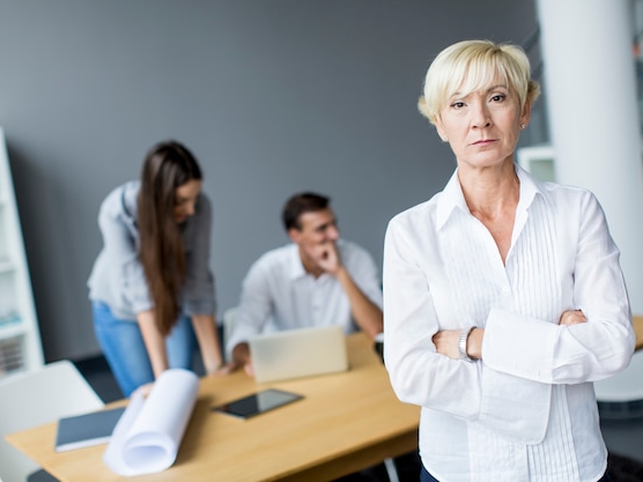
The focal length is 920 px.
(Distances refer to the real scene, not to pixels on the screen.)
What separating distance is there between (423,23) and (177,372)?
6.60 m

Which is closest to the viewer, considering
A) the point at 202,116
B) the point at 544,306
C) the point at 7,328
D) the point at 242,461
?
the point at 544,306

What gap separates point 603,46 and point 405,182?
4552 millimetres

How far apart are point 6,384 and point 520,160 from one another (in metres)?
3.26

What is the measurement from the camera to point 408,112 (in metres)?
8.90

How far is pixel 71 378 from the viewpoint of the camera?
3.49 m

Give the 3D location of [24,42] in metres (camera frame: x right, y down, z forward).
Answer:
(-2.19, -1.47, 6.78)

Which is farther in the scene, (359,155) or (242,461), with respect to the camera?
(359,155)

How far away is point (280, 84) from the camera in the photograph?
8050 mm

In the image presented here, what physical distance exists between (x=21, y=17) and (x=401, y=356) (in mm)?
5825

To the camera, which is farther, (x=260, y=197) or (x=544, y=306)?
(x=260, y=197)

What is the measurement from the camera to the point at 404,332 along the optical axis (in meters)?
1.79

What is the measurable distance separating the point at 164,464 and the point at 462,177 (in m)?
1.20

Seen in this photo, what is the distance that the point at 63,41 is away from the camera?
22.8 ft

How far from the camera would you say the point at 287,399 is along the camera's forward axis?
9.82ft

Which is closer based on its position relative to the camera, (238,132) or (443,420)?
(443,420)

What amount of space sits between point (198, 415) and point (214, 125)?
16.5ft

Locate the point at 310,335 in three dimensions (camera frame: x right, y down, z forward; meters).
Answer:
(-0.04, 0.34, 3.23)

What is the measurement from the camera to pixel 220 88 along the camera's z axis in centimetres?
774

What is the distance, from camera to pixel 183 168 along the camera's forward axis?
3.41 metres

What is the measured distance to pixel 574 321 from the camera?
1754 mm

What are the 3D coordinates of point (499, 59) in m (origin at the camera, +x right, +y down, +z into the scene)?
(0.34, -0.34, 1.73)

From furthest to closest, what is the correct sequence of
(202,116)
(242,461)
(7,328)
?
(202,116)
(7,328)
(242,461)
